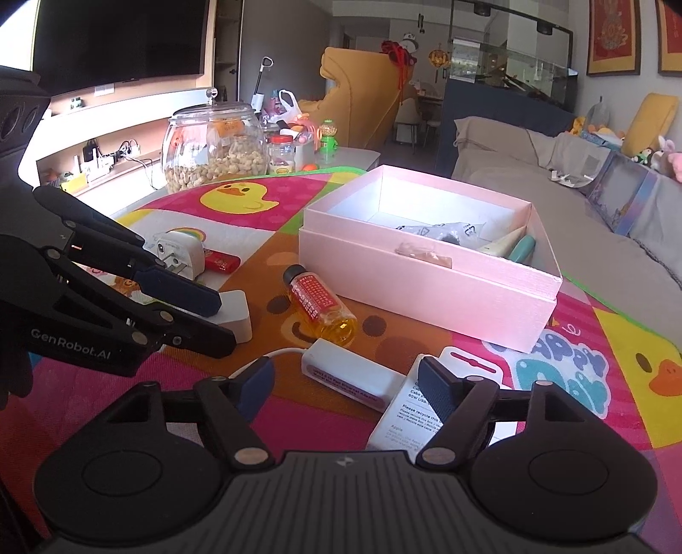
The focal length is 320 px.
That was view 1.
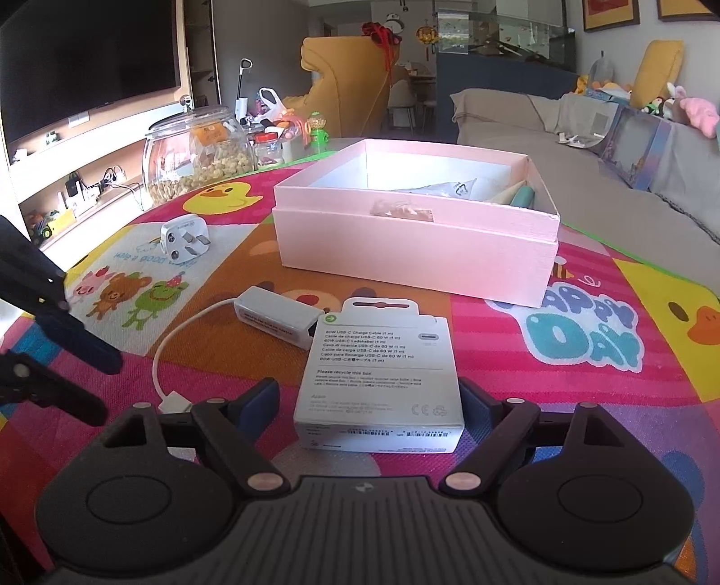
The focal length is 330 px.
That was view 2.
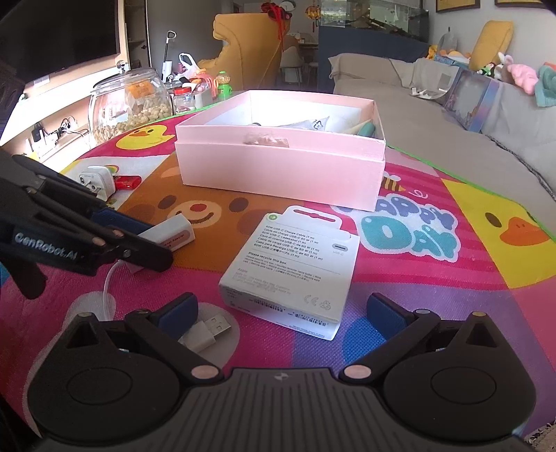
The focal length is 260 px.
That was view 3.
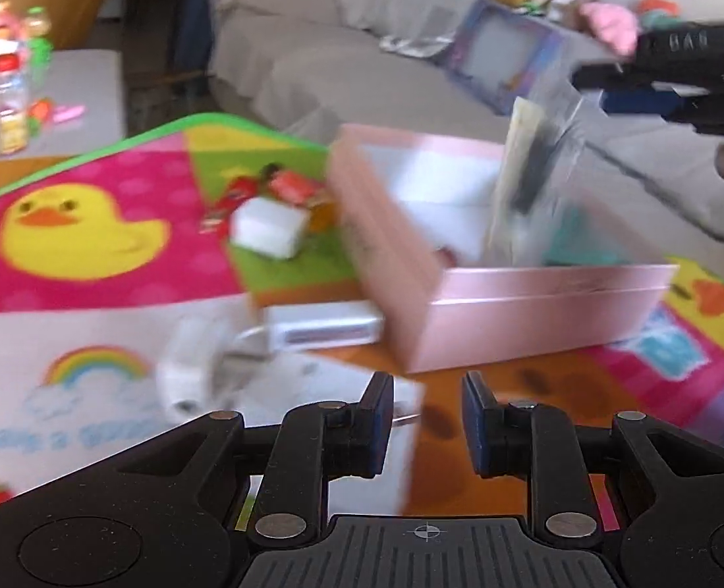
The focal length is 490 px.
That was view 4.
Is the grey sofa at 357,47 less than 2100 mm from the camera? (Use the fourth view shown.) yes
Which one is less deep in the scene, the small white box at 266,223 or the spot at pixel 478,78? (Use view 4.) the small white box at 266,223
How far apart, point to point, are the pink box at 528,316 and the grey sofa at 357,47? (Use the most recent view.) 1333 mm
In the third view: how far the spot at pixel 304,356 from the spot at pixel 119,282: 140 mm
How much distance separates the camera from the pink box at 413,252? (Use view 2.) 218 mm
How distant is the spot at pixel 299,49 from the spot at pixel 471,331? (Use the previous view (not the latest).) 4056 mm
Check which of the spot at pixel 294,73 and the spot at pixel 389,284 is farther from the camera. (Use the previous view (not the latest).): the spot at pixel 294,73
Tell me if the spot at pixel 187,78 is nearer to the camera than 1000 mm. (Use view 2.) no
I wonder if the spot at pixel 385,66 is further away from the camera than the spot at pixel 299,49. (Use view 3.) no
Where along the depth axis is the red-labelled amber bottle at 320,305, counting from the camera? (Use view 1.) 206 mm
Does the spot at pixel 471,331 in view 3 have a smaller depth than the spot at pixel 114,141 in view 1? yes
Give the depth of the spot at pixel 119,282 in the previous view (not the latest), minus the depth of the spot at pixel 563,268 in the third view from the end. -94 mm
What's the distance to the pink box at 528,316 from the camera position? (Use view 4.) 265 mm
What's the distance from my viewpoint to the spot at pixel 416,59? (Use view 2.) 3846 mm
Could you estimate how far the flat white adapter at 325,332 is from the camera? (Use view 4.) 257 mm
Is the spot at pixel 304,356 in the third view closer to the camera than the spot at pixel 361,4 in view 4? yes
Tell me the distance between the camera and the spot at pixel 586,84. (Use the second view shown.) 1380 mm
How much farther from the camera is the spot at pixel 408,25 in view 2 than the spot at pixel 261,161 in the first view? 3084 mm
